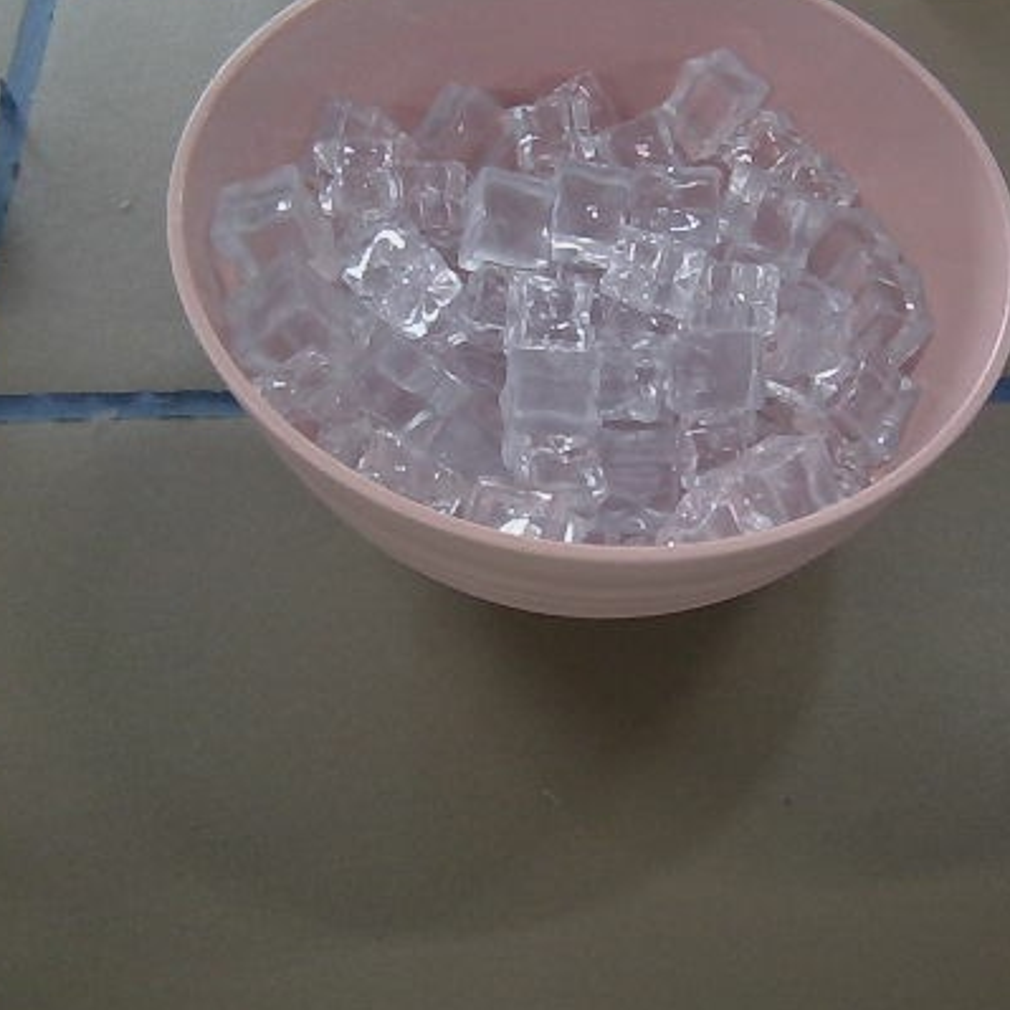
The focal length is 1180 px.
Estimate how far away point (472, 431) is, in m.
0.282
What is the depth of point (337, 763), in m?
0.297
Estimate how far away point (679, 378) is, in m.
0.297
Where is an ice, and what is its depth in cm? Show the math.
Location: (507, 206)
Edge pixels: (504, 263), (509, 172)
Size in the image = √((509 - 504)² + (263 - 172)²) = 91 px
Physical size ≈ 2.5 cm
Depth = focal length × physical size / size in the image = 1180 × 2.5 / 91 = 32.4 cm
